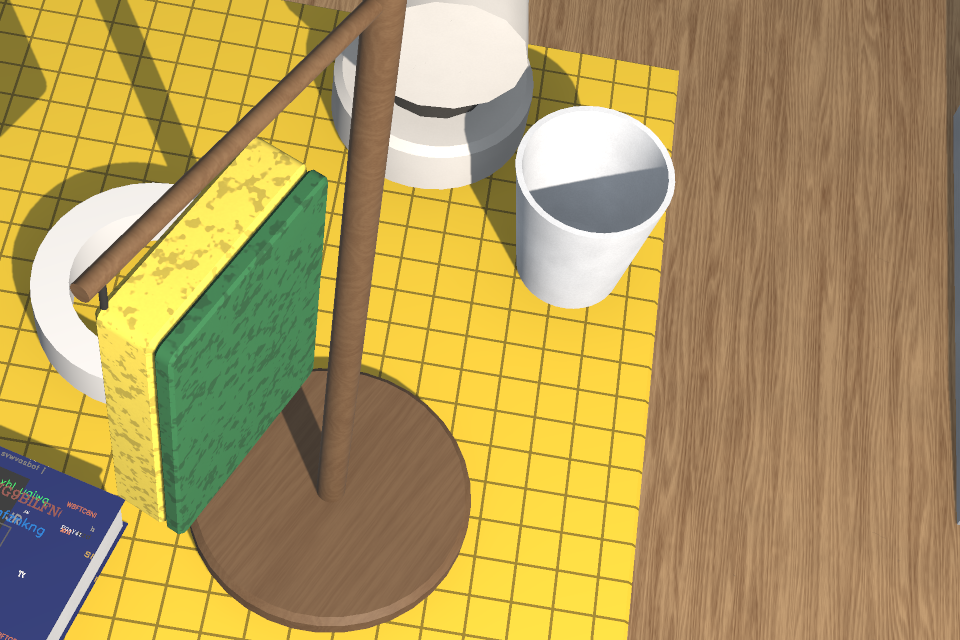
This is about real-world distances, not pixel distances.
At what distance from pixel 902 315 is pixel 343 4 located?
74.2 centimetres

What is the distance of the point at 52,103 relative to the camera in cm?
91.5

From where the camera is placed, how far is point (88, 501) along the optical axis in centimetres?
78.0

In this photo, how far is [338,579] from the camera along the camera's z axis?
2.588 feet

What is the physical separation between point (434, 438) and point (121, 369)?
0.359 metres

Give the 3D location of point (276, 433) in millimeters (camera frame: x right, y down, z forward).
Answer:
(-92, 51, 821)

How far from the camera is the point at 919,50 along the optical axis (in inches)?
87.38

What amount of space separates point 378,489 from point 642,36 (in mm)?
1448

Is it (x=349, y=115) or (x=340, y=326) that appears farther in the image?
(x=349, y=115)

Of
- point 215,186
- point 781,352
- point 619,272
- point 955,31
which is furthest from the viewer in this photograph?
point 955,31

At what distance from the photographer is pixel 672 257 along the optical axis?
2022mm

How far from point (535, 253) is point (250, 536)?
18.8cm

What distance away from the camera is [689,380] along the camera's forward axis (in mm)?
1944

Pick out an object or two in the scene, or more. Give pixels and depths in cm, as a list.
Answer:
- cup (589, 193): 89.4 cm

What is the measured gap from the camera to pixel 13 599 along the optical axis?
75.4 cm

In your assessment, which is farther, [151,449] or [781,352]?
[781,352]

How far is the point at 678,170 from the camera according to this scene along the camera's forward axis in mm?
2084

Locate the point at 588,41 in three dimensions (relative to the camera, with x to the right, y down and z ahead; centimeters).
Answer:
(12.9, -33.2, 216.5)
